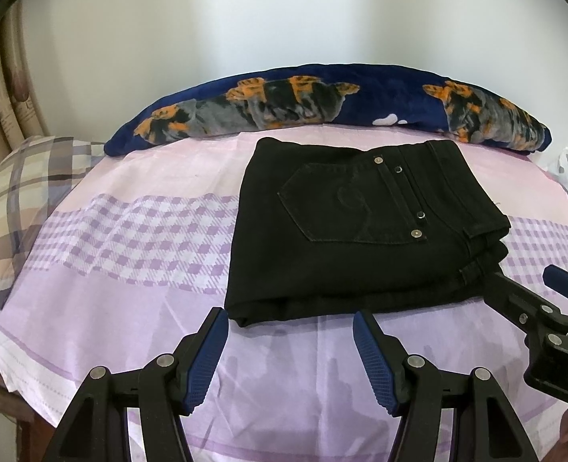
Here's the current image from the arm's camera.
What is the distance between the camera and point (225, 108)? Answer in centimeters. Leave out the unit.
40.3

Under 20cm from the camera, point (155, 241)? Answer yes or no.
No

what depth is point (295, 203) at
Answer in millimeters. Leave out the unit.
232

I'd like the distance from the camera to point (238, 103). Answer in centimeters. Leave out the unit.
40.0

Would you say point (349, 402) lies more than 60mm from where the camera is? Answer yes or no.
Yes

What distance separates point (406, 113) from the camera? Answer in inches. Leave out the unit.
15.1

